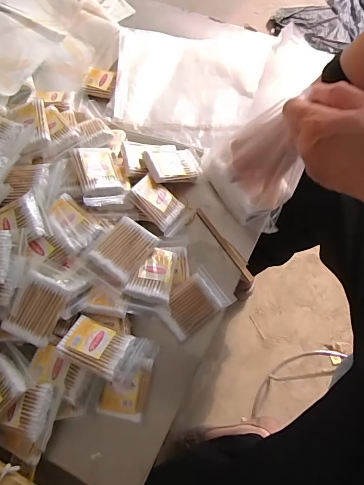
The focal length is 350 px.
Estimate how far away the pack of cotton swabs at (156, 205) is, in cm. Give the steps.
Opposite edges: (135, 184), (181, 228)
Physical size ≈ 8.7 cm
Size in the image = √((181 − 135)² + (228 − 184)²) = 64 px
Distance = focal length × physical size ÷ size in the image = 350 × 8.7 ÷ 64 = 47.6 cm
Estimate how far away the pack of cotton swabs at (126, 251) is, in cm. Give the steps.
Opposite edges: (141, 226), (102, 276)
Physical size ≈ 7.9 cm
Size in the image = √((141 − 102)² + (276 − 226)²) = 63 px
Distance = focal length × physical size ÷ size in the image = 350 × 7.9 ÷ 63 = 43.9 cm
